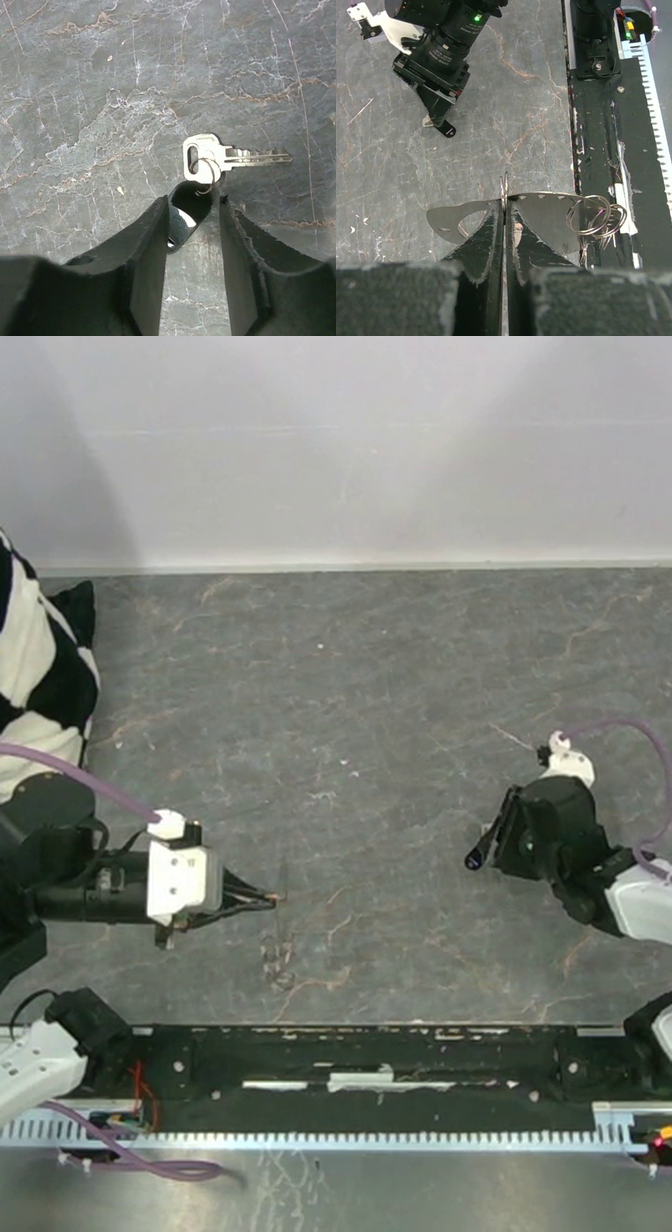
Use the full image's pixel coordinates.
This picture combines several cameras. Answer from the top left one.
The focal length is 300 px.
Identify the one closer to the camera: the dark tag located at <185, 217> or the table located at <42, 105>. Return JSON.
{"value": "dark tag"}
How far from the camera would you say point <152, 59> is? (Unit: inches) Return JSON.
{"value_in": 6.3}
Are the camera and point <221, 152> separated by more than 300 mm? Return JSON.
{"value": false}
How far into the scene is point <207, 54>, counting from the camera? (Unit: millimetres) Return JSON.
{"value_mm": 146}
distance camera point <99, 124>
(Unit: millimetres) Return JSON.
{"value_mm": 181}
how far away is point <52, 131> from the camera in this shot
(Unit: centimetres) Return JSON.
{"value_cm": 19.8}
